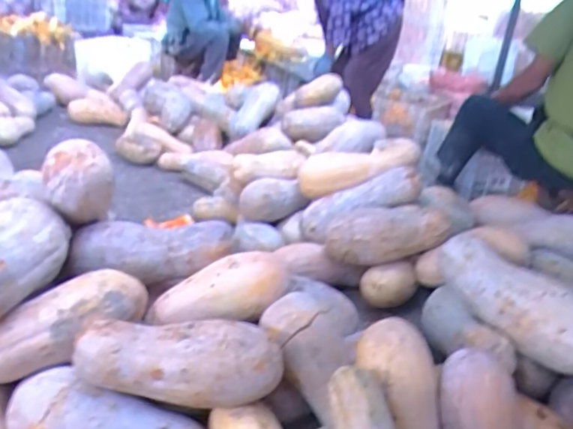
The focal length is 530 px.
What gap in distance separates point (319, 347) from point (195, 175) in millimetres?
1262

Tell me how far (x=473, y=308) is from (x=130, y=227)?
2.648 feet

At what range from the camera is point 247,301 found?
1.117 m

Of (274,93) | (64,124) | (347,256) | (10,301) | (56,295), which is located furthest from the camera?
(64,124)

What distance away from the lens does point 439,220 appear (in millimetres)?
1524

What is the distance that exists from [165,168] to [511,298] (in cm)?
149.6

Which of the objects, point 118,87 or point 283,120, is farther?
point 118,87

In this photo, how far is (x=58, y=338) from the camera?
94.8 centimetres

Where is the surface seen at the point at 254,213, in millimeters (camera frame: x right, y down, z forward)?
(-105, -4, 1763)

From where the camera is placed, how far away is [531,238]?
5.519 feet

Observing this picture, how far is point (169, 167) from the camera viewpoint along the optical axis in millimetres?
2203

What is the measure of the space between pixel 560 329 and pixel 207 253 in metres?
0.751

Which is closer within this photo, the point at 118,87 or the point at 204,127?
the point at 204,127

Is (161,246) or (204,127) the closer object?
(161,246)

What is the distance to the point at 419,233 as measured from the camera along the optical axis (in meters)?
1.472

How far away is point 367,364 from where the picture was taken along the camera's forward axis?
3.294 ft

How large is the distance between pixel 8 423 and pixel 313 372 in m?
0.535

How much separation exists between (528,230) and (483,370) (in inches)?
33.06

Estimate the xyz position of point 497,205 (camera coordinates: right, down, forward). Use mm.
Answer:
(737, -33, 1859)

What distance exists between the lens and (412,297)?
1583mm

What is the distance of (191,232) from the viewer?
1210mm

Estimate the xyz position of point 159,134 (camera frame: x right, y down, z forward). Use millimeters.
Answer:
(-575, -361, 2412)

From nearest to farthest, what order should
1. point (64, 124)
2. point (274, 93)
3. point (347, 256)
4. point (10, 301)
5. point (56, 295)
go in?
1. point (10, 301)
2. point (56, 295)
3. point (347, 256)
4. point (274, 93)
5. point (64, 124)
